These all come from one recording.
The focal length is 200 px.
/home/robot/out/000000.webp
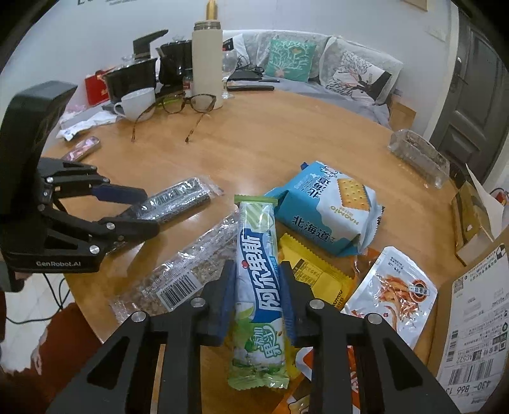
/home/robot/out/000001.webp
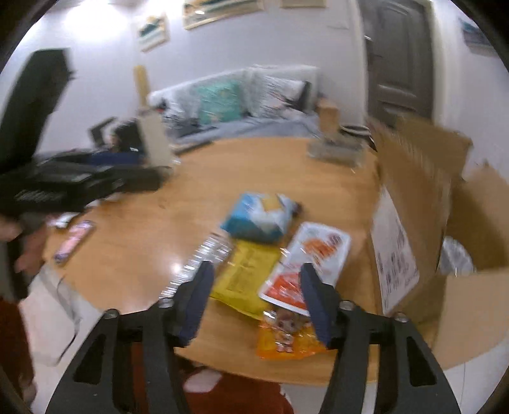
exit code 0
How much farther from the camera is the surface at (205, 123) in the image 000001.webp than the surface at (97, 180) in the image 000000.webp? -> 142.8cm
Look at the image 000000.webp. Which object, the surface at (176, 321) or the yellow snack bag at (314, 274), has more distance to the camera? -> The yellow snack bag at (314, 274)
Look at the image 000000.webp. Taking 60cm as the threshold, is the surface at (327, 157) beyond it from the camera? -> No
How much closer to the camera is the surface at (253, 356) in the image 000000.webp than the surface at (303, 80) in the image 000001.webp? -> 117.7cm
